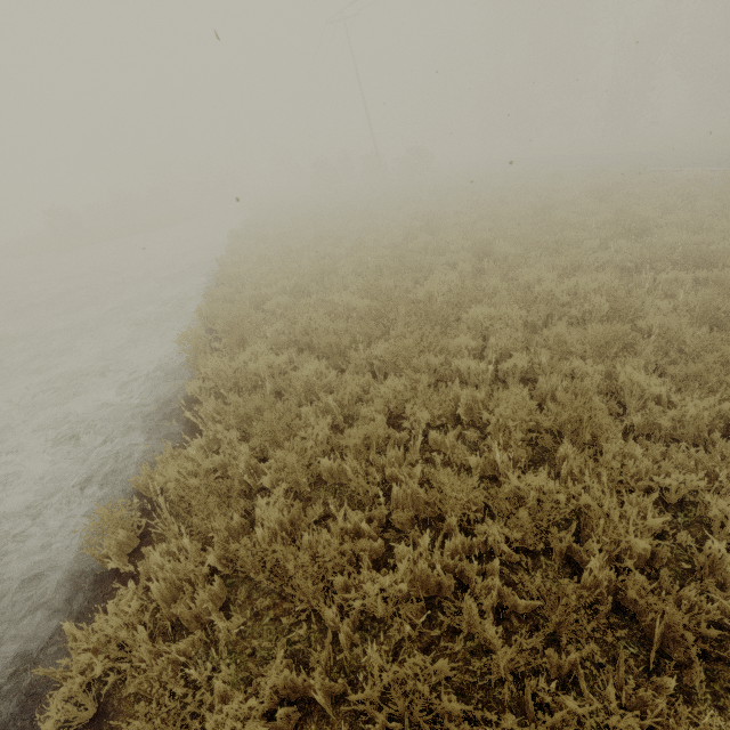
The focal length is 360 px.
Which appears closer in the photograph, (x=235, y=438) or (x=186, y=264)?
(x=235, y=438)

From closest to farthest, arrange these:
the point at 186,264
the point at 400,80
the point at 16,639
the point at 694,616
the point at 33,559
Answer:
the point at 694,616
the point at 16,639
the point at 33,559
the point at 186,264
the point at 400,80

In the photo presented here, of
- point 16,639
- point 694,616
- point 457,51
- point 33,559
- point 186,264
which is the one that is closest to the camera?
point 694,616

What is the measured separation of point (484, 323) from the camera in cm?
608

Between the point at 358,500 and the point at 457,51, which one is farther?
the point at 457,51

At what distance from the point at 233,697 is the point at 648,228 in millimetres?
11452

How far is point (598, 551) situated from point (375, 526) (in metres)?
1.73

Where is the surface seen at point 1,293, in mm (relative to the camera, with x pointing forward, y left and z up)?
(16422, 16345, 3207)

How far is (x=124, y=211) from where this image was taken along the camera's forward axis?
34938 millimetres

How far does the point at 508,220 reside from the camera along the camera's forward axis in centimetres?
1200

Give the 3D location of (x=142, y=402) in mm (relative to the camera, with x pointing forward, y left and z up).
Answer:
(6410, 3916, -651)

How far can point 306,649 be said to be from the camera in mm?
2709

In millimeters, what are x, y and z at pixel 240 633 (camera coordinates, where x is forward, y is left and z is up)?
(2867, 981, -2110)

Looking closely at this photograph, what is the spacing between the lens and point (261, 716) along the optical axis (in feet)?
7.43

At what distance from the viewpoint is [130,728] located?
2.03 meters

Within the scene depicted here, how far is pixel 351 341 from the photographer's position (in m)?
6.08

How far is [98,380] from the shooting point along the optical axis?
24.6 ft

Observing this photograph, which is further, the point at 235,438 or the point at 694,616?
the point at 235,438

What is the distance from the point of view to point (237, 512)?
132 inches

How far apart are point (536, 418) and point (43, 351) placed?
453 inches
